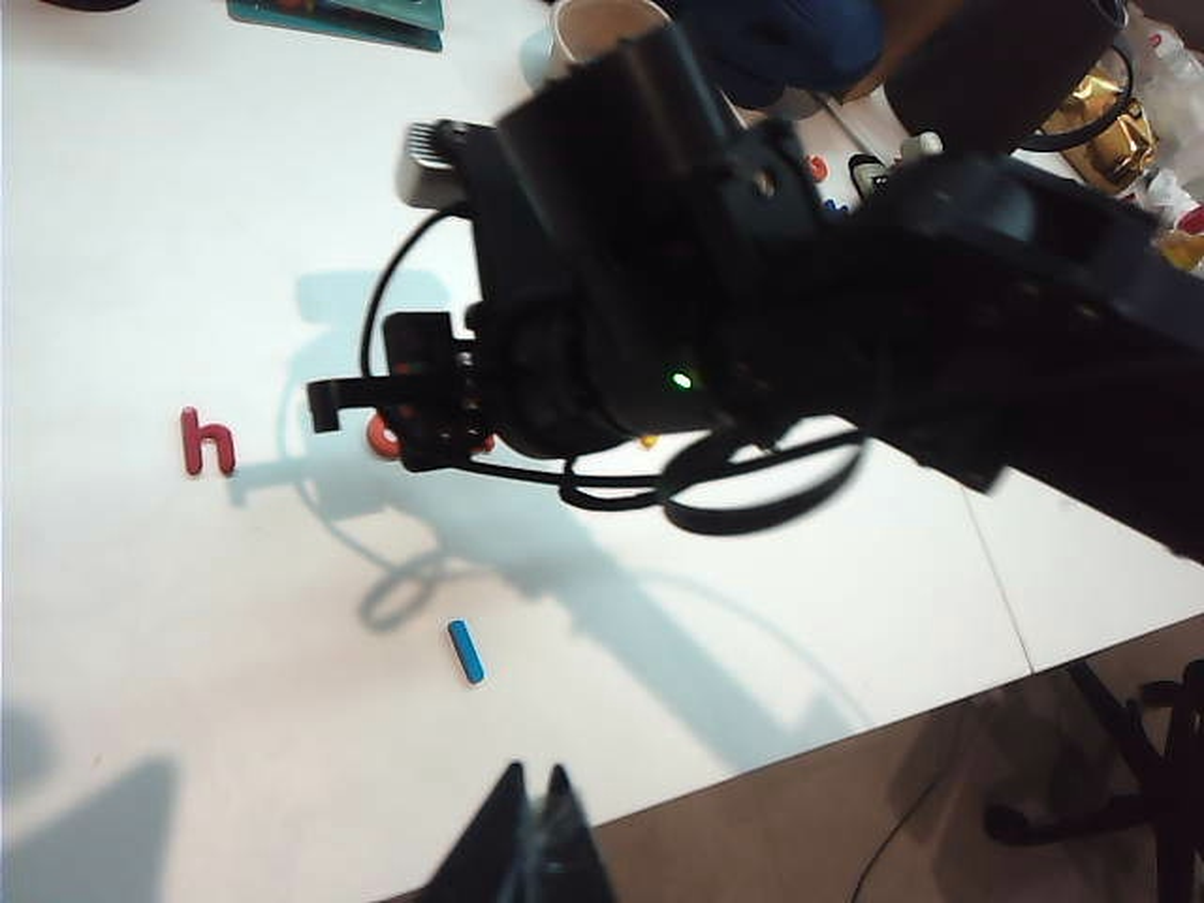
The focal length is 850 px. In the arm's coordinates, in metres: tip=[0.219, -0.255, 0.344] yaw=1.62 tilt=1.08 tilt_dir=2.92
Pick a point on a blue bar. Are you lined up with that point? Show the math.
Blue bar: pixel (458, 629)
Going straight down, the gripper lands at: (230, 887)
Gap right in the picture ≈ 0.077 m
Gap up in the picture ≈ 0.115 m
Picture right, in the arm's axes = (cos(yaw), sin(yaw)) = (cos(1.62), sin(1.62)) = (-0.049, 0.999)
Picture up, in the arm's axes = (-sin(yaw), cos(yaw)) = (-0.999, -0.049)
Move = gap right × picture right + gap up × picture up = 0.077 × (-0.049, 0.999) + 0.115 × (-0.999, -0.049) = (-0.119, 0.071) m
Goal = tip + move = (0.219, -0.255) + (-0.119, 0.071) = (0.100, -0.184) m
Distance to move = √((-0.119)² + 0.071²) = 0.139 m
Lined up (within 0.02 m)? 0.139 ≥ 0.02, so no
